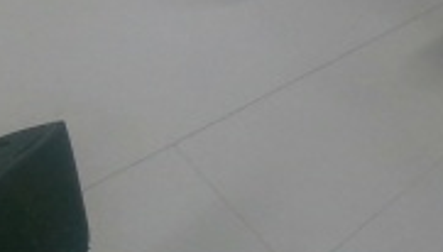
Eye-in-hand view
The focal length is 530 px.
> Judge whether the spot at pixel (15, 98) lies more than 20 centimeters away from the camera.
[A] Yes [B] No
A
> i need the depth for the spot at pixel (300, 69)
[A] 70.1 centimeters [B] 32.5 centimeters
B
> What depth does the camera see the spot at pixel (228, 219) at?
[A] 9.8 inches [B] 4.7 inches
A
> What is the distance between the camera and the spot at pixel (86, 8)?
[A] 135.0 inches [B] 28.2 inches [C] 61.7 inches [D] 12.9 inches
D
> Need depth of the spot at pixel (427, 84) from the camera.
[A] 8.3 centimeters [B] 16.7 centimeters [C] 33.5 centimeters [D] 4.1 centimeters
C
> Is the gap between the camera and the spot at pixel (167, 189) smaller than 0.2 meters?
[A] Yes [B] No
B
